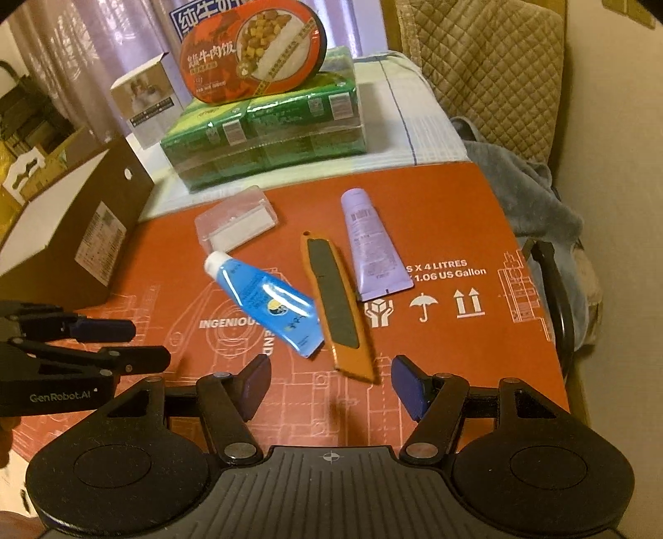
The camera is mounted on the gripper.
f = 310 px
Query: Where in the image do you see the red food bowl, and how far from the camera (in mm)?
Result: (252,54), 287 mm
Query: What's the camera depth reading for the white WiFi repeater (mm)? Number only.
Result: no white WiFi repeater in this image
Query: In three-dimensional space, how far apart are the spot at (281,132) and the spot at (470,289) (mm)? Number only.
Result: 274
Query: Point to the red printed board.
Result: (456,215)
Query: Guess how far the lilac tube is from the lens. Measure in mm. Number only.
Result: 264
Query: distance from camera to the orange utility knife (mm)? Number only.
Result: 233
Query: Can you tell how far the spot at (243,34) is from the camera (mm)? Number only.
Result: 270
